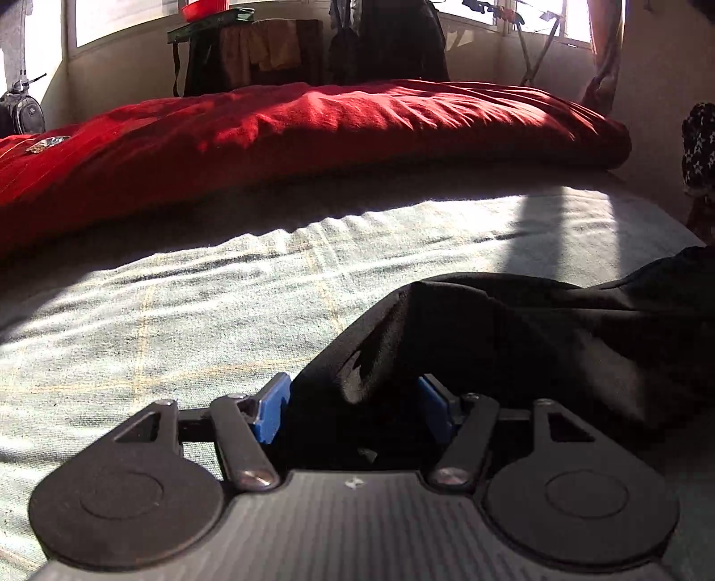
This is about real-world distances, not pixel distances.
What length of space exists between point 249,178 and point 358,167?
15.3 cm

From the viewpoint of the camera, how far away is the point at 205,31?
0.998 m

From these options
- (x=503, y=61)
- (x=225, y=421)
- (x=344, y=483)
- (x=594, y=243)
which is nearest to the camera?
(x=344, y=483)

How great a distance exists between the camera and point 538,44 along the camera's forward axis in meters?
1.533

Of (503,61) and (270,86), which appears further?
(503,61)

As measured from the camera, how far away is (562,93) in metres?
1.576

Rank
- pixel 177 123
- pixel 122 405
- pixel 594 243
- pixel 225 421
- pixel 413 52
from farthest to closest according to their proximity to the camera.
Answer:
pixel 413 52, pixel 177 123, pixel 594 243, pixel 122 405, pixel 225 421

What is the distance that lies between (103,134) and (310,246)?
0.454 meters

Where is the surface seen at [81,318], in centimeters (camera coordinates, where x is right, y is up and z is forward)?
(-26.1, -1.7, 23.9)

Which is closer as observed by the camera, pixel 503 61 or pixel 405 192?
pixel 405 192

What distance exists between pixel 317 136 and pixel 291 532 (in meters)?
0.443

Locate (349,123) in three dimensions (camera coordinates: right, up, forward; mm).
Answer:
(-6, 247, 419)

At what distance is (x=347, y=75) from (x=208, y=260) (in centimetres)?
161.1

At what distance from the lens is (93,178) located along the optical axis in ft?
1.068

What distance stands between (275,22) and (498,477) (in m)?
1.652

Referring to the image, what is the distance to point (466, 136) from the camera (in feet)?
1.560

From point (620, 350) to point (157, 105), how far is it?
35.07 inches

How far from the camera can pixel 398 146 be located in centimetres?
44.7

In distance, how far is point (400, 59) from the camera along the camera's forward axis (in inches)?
45.51

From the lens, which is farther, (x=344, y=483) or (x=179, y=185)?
(x=179, y=185)

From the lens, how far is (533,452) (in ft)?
0.201

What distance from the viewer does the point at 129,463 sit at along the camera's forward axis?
0.053m

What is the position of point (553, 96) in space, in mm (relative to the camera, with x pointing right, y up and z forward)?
(547, 560, 667)
